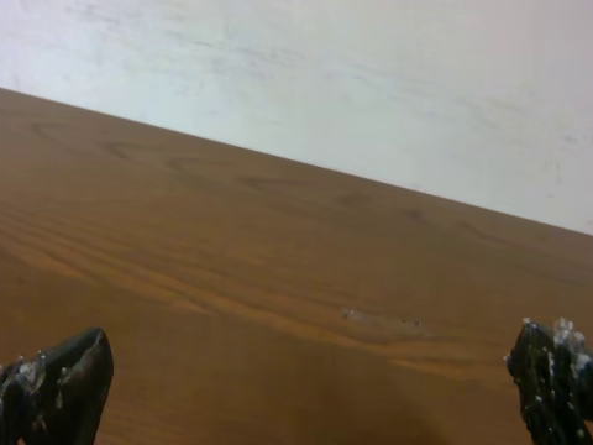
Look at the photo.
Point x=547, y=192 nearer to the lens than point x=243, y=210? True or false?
False.
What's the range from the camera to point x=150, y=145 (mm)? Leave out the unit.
565
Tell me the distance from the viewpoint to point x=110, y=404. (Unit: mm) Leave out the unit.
250
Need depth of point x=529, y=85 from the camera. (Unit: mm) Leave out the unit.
527
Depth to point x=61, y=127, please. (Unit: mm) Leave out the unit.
564
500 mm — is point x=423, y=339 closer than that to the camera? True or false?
True.
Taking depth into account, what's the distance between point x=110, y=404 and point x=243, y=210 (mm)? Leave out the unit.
255
